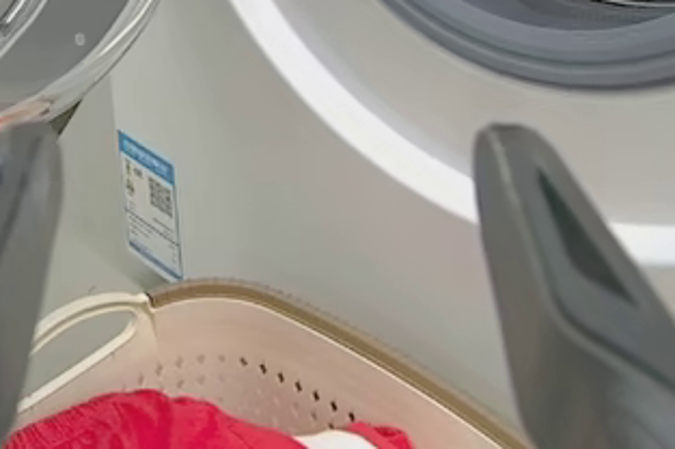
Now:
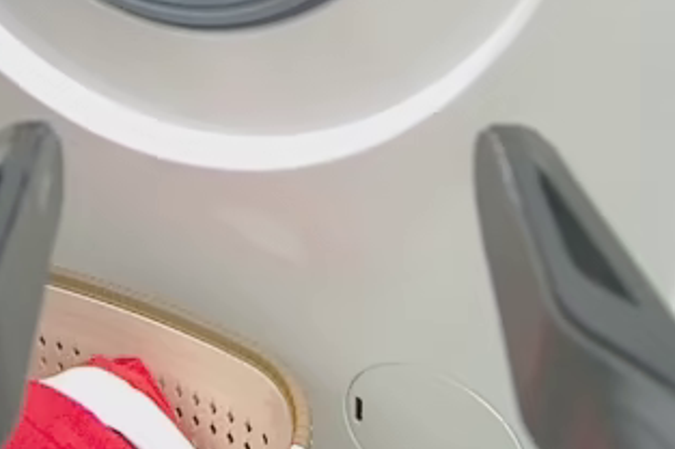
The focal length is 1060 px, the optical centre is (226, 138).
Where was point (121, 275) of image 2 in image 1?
[397, 336]
